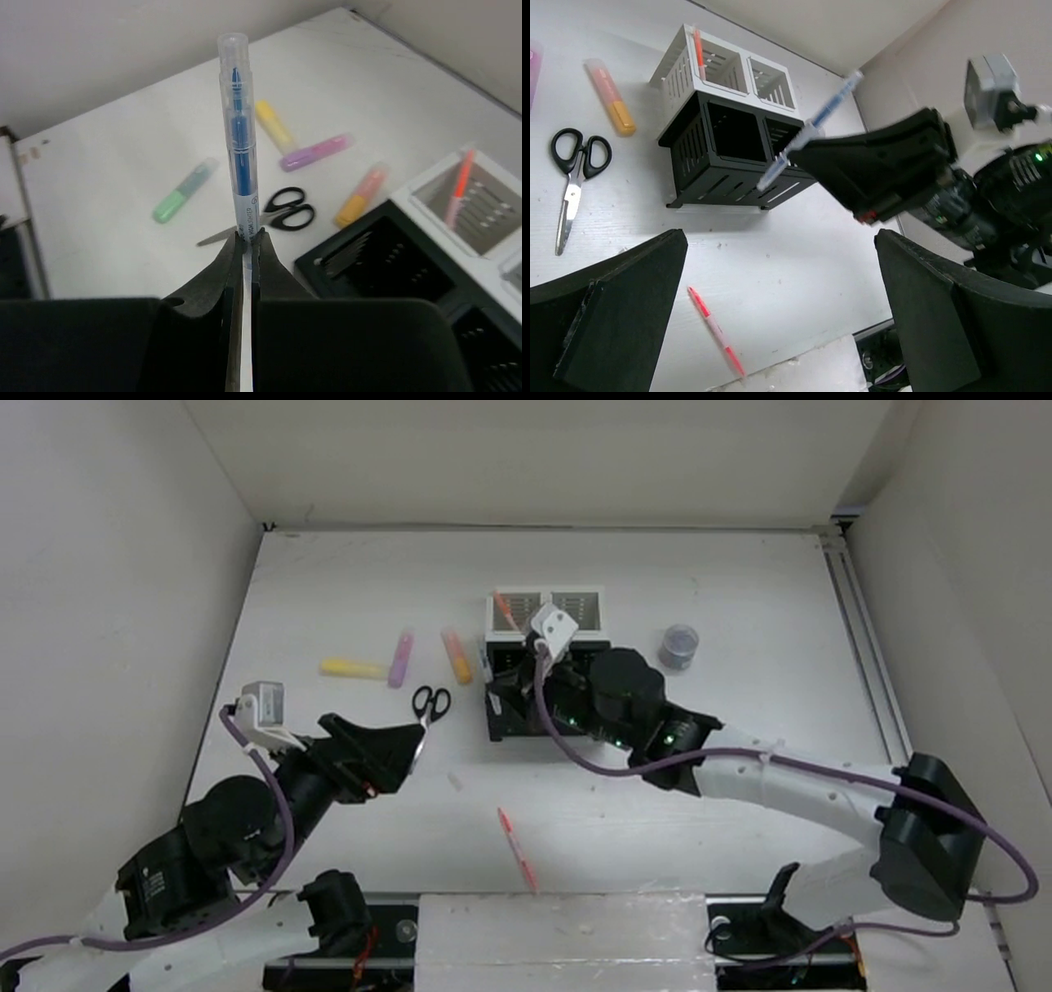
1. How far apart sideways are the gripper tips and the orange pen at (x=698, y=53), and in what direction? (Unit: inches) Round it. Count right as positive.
-5
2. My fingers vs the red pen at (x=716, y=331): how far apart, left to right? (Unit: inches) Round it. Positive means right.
-4
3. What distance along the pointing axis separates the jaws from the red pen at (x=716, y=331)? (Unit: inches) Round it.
2
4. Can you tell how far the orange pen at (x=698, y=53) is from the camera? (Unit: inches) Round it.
17
